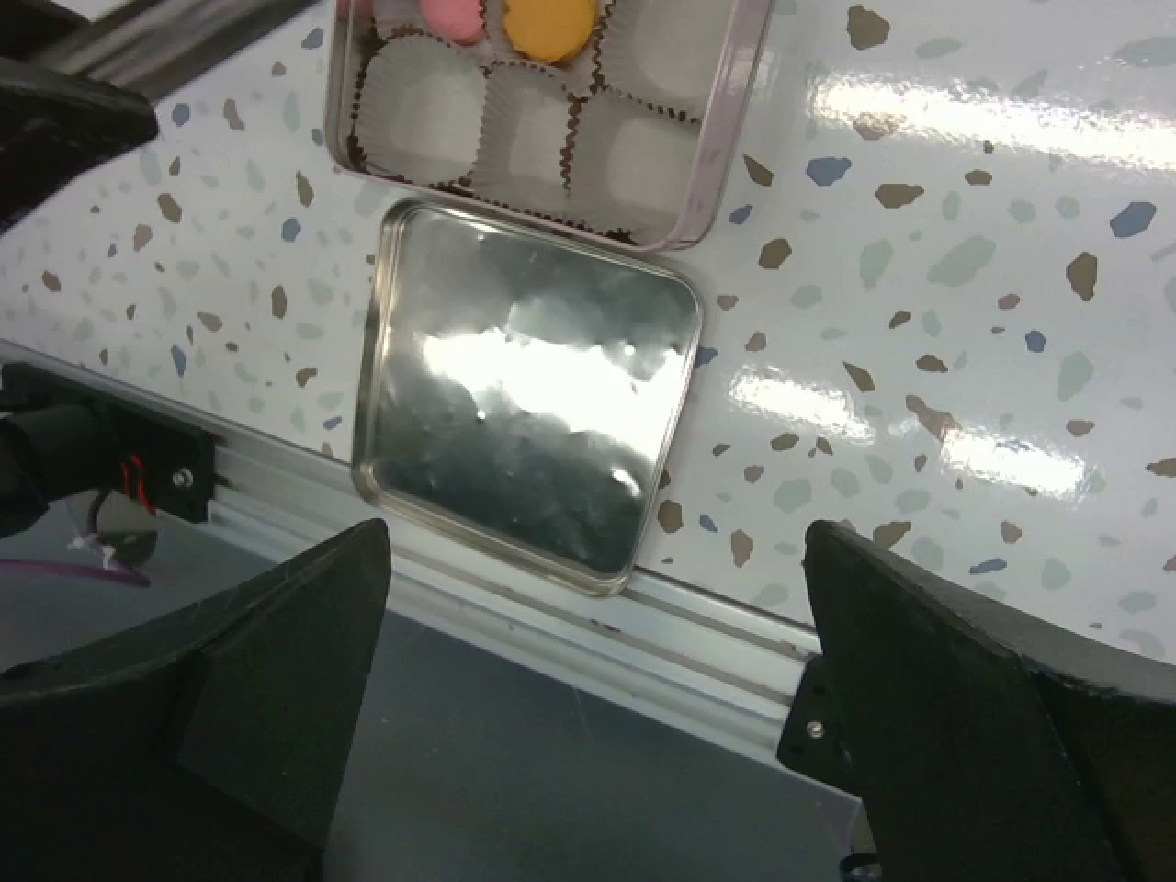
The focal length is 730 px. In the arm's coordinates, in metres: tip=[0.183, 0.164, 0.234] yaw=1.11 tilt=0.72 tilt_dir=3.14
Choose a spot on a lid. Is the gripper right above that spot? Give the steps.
Lid: pixel (533, 423)
Spot straight below the gripper: (767, 385)
Gap right in the picture ≈ -0.126 m
Gap up in the picture ≈ -0.028 m
Picture right, in the arm's axes = (cos(yaw), sin(yaw)) = (cos(1.11), sin(1.11)) = (0.445, 0.896)
Picture up, in the arm's axes = (-sin(yaw), cos(yaw)) = (-0.896, 0.445)
Move = gap right * picture right + gap up * picture up = -0.126 * (0.445, 0.896) + (-0.028) * (-0.896, 0.445) = (-0.031, -0.125) m
Goal = tip + move = (0.183, 0.164) + (-0.031, -0.125) = (0.152, 0.039) m
Length of the move = sqrt((-0.031)^2 + (-0.125)^2) = 0.129 m
Lined up (within 0.02 m)? 0.129 >= 0.02, so no
